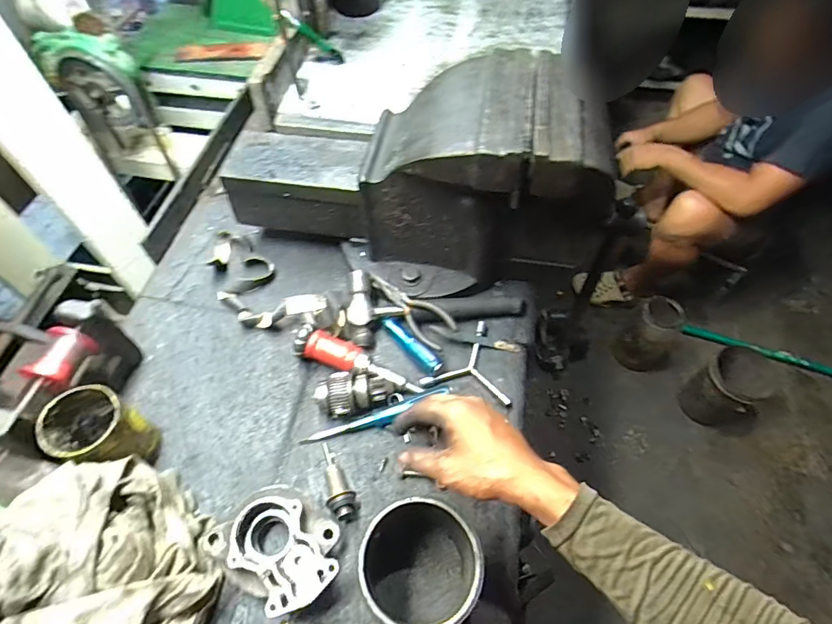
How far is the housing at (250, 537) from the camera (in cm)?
48.6
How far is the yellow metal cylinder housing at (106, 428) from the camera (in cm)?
51.6
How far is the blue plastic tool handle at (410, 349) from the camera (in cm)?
63.2
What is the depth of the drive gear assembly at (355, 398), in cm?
58.7
